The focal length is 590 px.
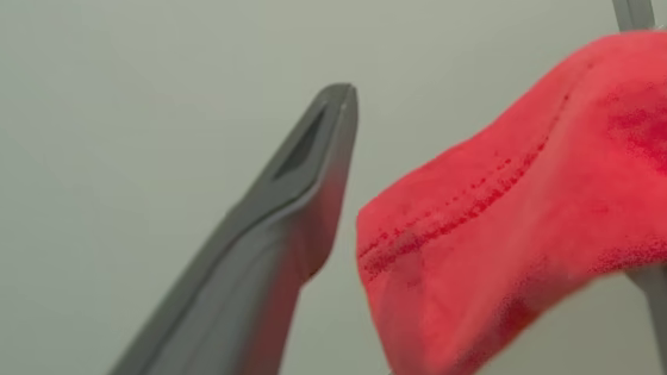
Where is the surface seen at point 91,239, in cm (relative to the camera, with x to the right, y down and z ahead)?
(-19.3, 3.9, 53.7)

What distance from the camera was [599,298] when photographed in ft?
2.47

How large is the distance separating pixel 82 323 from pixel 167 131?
0.572ft

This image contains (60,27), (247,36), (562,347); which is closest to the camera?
(60,27)

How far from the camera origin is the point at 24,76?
1.542 feet

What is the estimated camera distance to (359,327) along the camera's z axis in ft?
2.27

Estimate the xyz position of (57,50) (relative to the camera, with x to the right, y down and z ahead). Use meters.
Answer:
(-0.205, -0.105, 0.471)

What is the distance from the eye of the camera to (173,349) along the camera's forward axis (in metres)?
0.07

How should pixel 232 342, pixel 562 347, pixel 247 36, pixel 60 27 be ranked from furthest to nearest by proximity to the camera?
pixel 562 347 > pixel 247 36 > pixel 60 27 > pixel 232 342

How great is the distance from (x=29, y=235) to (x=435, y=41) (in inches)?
15.83

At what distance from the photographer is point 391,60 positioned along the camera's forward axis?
23.44 inches

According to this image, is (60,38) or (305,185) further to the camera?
(60,38)

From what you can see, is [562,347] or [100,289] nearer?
[100,289]

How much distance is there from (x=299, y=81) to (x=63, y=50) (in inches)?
7.59

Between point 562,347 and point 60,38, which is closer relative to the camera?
point 60,38

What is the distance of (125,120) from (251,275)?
1.537 feet

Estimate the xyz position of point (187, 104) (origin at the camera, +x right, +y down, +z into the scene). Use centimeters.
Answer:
(-12.2, -7.4, 52.8)

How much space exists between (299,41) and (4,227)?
0.27 meters

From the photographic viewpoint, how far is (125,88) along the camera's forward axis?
1.649 ft

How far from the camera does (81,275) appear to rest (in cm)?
54.4

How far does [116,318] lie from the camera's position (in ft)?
1.87

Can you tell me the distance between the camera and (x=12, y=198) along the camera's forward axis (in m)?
0.50

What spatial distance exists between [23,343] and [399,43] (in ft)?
1.36
